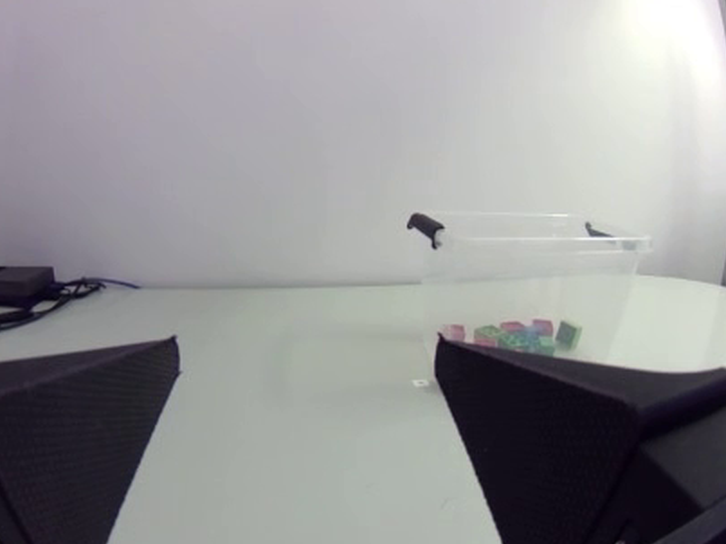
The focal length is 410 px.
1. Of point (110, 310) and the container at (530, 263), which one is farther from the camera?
Point (110, 310)
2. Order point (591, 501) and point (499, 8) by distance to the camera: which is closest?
Point (591, 501)
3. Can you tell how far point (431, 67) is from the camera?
About 72.6 cm
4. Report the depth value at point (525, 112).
About 78.4 cm
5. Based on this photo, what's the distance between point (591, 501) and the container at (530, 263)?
About 36.8 cm
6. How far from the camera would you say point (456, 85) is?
About 74.6 cm
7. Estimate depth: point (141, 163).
About 68.7 cm
